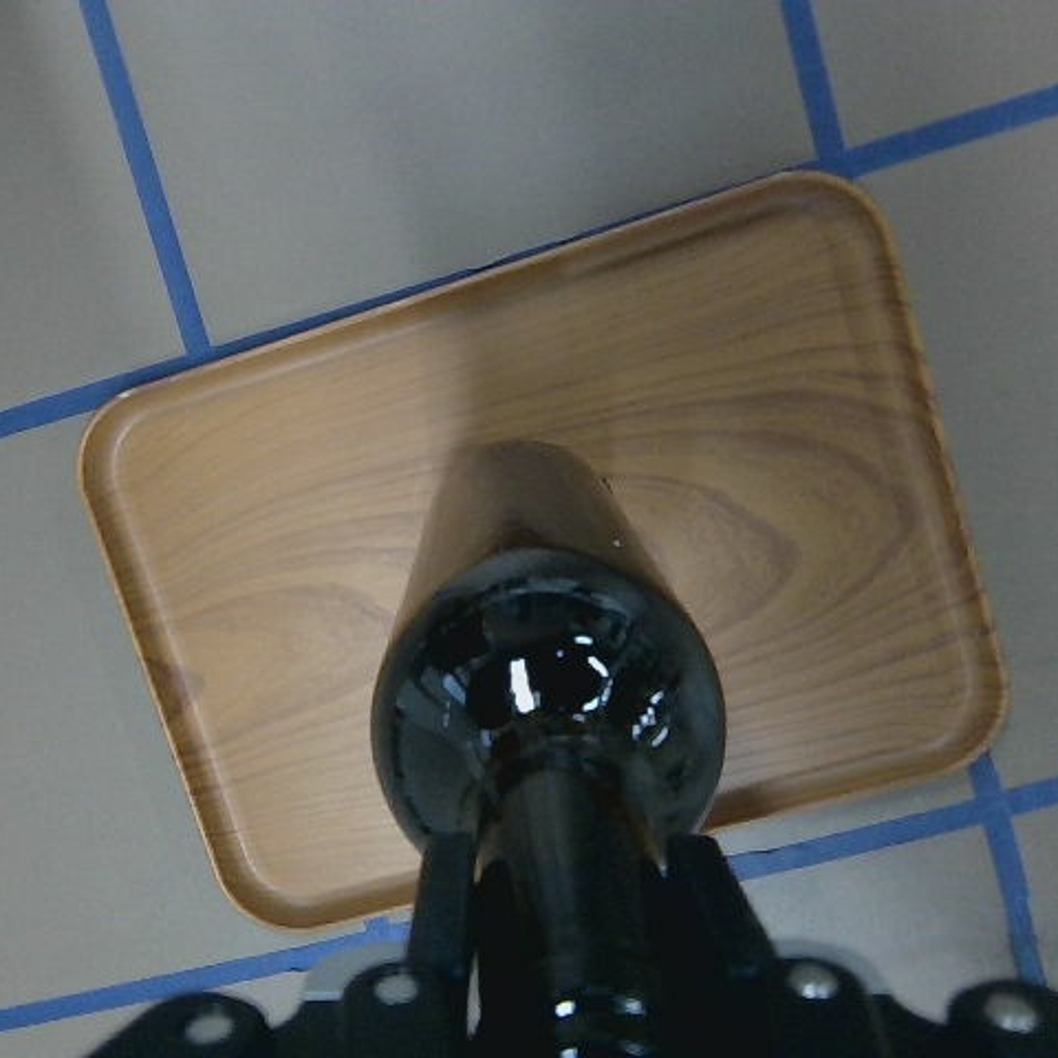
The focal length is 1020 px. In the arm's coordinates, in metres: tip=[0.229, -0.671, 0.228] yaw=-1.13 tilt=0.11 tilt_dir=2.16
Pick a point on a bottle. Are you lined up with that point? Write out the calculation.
Bottle: at (552, 697)
Spot straight below the gripper: (589, 608)
Gap right in the image ≈ -0.004 m
Gap up in the image ≈ 0.023 m (measured parallel to the ground, though from here the point appears below the landing spot)
Image right, in the arm's axes = (cos(yaw), sin(yaw)) = (cos(-1.13), sin(-1.13)) = (0.427, -0.904)
Image up, in the arm's axes = (-sin(yaw), cos(yaw)) = (0.904, 0.427)
Move = gap right × image right + gap up × image up = -0.004 × (0.427, -0.904) + 0.023 × (0.904, 0.427) = (0.019, 0.013) m
New position = tip + move = (0.229, -0.671) + (0.019, 0.013) = (0.248, -0.658) m
Distance to move = √(0.019² + 0.013²) = 0.023 m
Lined up (within 0.02 m)? 0.023 ≥ 0.02, so no
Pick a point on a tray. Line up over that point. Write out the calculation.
Tray: at (748, 441)
Spot straight below the gripper: (589, 608)
Gap right in the image ≈ 0.059 m
Gap up in the image ≈ 0.063 m
Image right, in the arm's axes = (cos(yaw), sin(yaw)) = (cos(-1.13), sin(-1.13)) = (0.427, -0.904)
Image up, in the arm's axes = (-sin(yaw), cos(yaw)) = (0.904, 0.427)
Move = gap right × image right + gap up × image up = 0.059 × (0.427, -0.904) + 0.063 × (0.904, 0.427) = (0.082, -0.026) m
New position = tip + move = (0.229, -0.671) + (0.082, -0.026) = (0.311, -0.697) m
Distance to move = √(0.082² + (-0.026)²) = 0.086 m
Lined up to begin with (within 0.02 m)? 0.086 ≥ 0.02, so no
